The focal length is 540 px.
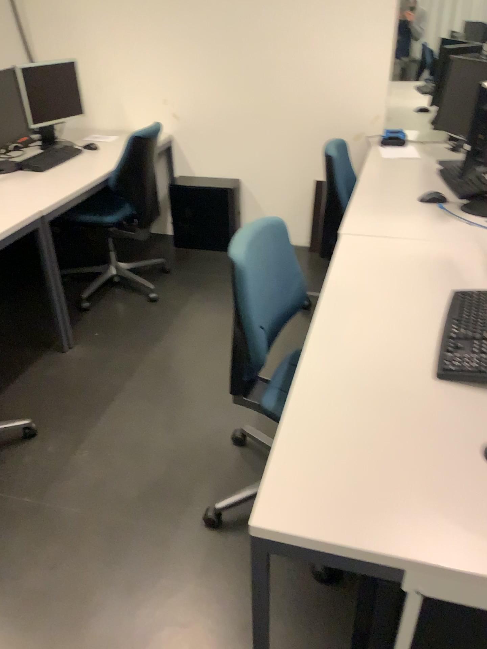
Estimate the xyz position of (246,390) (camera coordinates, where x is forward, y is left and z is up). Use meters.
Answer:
(1.71, -0.01, -0.23)

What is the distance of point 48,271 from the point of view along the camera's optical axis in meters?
2.49

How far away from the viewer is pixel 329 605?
1549 mm

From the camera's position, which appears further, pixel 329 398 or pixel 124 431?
pixel 124 431

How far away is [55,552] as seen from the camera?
5.66 ft

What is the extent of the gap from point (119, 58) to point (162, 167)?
76 cm

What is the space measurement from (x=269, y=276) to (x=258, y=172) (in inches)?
90.0

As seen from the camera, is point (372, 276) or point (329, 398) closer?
point (329, 398)

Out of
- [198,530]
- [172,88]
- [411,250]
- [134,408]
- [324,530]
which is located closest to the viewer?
[324,530]

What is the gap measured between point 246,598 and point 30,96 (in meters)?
2.93

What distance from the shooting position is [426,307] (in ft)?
5.24

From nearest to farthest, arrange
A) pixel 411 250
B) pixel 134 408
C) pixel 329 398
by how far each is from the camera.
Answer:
1. pixel 329 398
2. pixel 411 250
3. pixel 134 408

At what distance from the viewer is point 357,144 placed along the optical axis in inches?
134

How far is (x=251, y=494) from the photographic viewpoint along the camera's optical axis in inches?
74.2

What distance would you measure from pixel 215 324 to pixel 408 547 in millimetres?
2188

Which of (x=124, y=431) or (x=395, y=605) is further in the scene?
(x=124, y=431)

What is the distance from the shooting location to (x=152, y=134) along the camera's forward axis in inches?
137

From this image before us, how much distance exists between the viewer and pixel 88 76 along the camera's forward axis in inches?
145

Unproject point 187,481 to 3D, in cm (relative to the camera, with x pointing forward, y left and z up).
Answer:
(198, 20, -60)

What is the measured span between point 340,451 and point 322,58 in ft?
9.44

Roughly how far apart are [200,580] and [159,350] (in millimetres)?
1319

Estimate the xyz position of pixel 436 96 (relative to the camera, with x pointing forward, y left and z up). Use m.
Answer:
(2.92, -1.05, 1.19)

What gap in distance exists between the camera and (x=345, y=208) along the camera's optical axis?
2.54 metres
